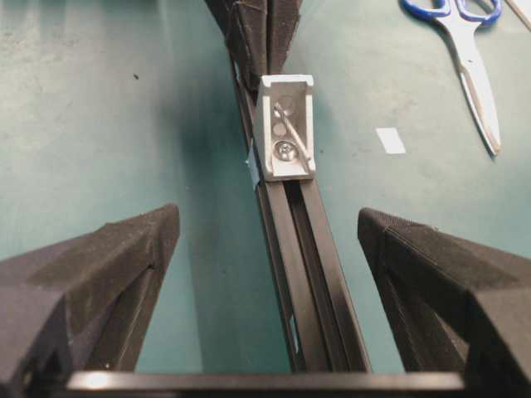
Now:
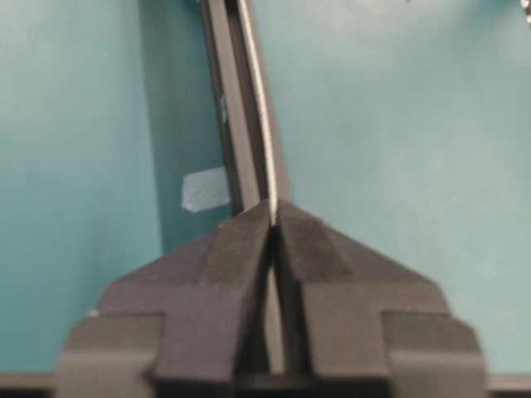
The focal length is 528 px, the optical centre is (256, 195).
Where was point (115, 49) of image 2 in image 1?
hidden
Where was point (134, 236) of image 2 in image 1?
out of view
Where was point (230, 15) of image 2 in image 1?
[293, 209]
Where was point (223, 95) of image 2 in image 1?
[293, 315]
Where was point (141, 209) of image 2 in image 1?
out of view
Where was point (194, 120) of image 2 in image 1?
[256, 335]
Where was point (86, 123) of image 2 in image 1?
hidden
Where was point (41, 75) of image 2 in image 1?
hidden
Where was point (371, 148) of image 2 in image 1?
hidden
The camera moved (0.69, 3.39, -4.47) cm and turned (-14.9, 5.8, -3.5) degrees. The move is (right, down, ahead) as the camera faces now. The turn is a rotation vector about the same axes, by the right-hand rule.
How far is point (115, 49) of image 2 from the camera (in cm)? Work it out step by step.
In image 1: hidden, so can't triangulate
Estimated depth ≈ 25.0 cm
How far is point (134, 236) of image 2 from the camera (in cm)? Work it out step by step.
In image 1: out of view, so can't triangulate
Estimated depth ≈ 21.6 cm
